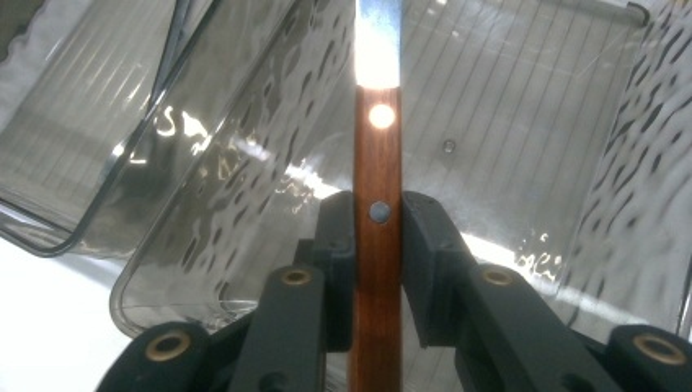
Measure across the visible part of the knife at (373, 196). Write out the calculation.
True size ≈ 1.1 cm
Edges: (354, 196), (400, 196)
Size in pixels = 400 - 354 = 46 px
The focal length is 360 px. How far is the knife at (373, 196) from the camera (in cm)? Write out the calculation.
Distance = focal length · true size / size in pixels = 360 · 1.1 / 46 = 8.6 cm
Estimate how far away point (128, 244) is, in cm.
14.0
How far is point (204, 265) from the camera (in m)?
0.147
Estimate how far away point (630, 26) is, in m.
0.203
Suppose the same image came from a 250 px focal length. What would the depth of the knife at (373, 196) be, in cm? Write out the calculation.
Distance = focal length · true size / size in pixels = 250 · 1.1 / 46 = 6.0 cm
